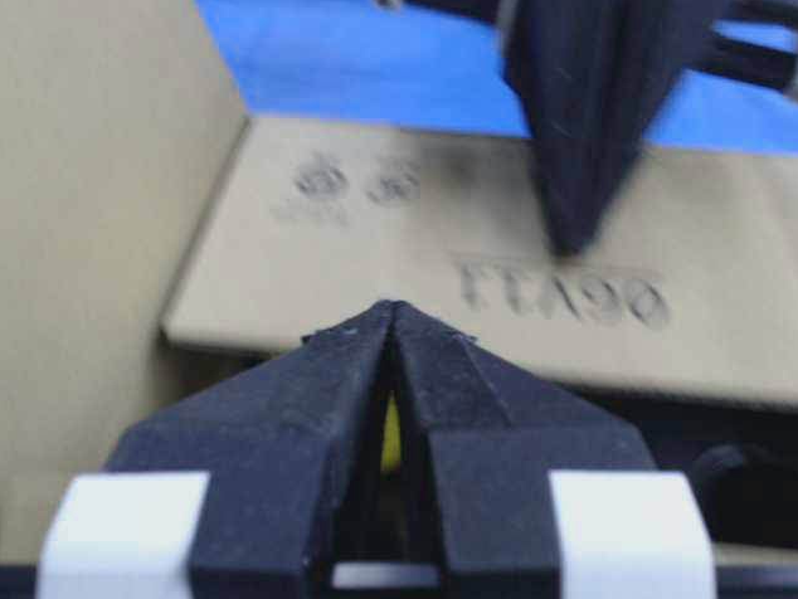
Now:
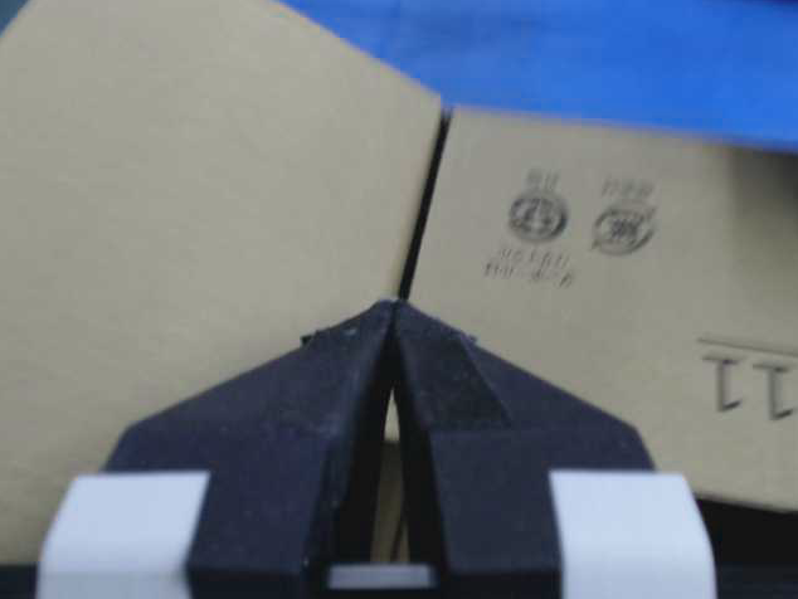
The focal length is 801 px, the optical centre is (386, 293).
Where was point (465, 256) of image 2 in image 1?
[255, 213]
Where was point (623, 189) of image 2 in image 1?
[392, 161]
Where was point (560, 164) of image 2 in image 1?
[343, 144]
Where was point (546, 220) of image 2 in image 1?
[329, 184]
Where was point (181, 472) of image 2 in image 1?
on the gripper
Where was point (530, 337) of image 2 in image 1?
[301, 269]
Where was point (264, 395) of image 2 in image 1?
on the gripper
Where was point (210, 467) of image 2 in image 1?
on the gripper
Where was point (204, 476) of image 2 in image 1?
on the gripper
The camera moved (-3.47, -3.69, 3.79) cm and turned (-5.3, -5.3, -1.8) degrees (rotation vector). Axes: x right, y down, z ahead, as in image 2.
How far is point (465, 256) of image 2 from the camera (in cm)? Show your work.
In image 1: (255, 213)
Lens distortion: small
Without the rotation = (255, 213) rotated by (5.3, 5.3, 1.8) degrees = (333, 136)
Shift in x = 333 - 465 = -132 px
Pixels from centre = 333 - 386 = -53 px
Depth = (focal length · move right - pixels from centre · move ahead) / shift = (801 · (-3.47) - (-53) · 3.79) / (-132) = (-2779.47 - (-200.87)) / (-132) = -2578.6 / (-132) = 19.5 cm
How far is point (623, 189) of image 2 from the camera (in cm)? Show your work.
In image 1: (392, 161)
Lens distortion: small
Without the rotation = (392, 161) rotated by (5.3, 5.3, 1.8) degrees = (473, 84)
Shift in x = 473 - 623 = -150 px
Pixels from centre = 473 - 386 = 87 px
Depth = (focal length · move right - pixels from centre · move ahead) / shift = (801 · (-3.47) - 87 · 3.79) / (-150) = (-2779.47 - 329.73) / (-150) = -3109.2 / (-150) = 20.7 cm
